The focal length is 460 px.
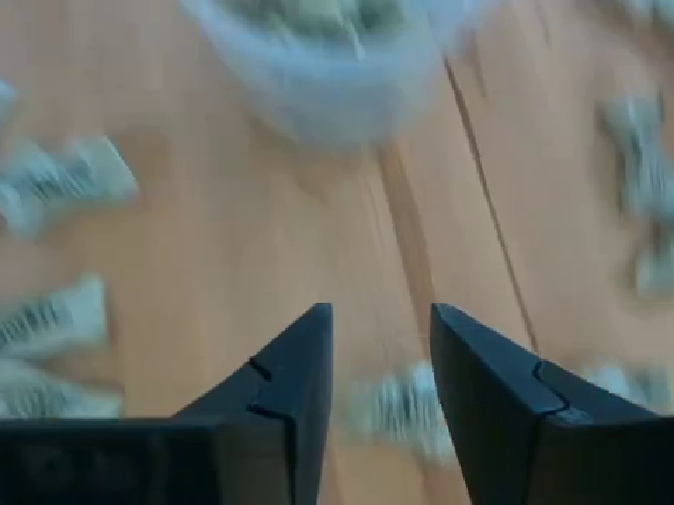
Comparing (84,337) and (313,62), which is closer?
(313,62)

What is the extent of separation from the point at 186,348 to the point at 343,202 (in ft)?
0.29

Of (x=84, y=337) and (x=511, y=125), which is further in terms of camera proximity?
(x=511, y=125)

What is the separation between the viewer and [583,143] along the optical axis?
20.8 centimetres

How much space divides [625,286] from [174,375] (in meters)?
0.19

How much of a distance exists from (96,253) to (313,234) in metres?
0.09

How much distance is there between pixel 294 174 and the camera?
0.20m

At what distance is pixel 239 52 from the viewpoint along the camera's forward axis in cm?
12.4

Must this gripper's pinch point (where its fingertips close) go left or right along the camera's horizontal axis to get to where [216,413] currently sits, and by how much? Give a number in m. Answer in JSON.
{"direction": "left", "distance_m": 0.029}

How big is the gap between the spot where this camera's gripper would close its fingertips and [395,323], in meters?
0.08

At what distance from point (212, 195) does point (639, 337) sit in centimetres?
19.0

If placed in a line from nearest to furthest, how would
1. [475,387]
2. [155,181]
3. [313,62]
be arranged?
1. [475,387]
2. [313,62]
3. [155,181]

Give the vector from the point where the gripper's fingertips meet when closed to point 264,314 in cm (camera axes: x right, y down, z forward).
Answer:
(-4.2, 0.7, 7.8)

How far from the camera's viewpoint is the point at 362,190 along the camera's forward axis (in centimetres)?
20.1

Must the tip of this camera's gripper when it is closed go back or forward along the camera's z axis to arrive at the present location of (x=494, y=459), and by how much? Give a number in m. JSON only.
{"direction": "back", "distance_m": 0.035}

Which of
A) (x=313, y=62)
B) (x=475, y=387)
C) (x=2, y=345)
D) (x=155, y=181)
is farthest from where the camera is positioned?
(x=155, y=181)

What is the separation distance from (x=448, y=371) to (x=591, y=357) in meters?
0.12

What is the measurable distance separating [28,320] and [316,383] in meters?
0.15

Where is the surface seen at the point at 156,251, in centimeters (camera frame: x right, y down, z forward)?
(-7.5, 0.0, 19.3)

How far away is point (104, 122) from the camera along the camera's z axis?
0.678 feet

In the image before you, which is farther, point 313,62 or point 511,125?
point 511,125

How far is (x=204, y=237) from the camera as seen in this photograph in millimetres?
194

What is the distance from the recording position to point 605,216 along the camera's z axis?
0.20 meters

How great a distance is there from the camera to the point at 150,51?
216 mm

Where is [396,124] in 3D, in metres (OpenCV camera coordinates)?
(0.027, -0.058, 0.207)

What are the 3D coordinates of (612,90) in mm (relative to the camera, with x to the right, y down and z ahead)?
(133, -78, 216)

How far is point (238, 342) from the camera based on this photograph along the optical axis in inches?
7.24
